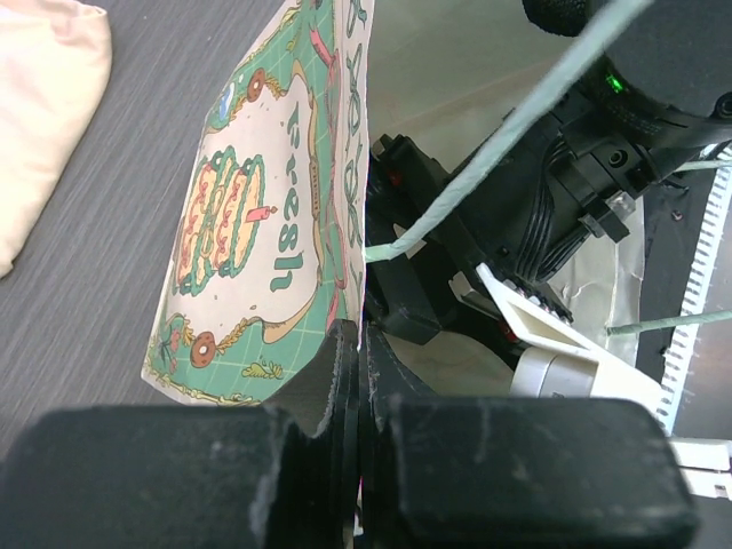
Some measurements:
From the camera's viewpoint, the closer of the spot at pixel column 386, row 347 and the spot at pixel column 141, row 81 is the spot at pixel column 386, row 347.
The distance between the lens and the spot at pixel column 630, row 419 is 35mm.
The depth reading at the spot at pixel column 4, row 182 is 361mm.
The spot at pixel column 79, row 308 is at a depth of 368mm.
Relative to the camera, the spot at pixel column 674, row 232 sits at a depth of 439mm.
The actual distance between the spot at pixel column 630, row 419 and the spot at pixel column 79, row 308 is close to 423mm.
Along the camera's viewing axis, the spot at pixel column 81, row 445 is 32mm out.
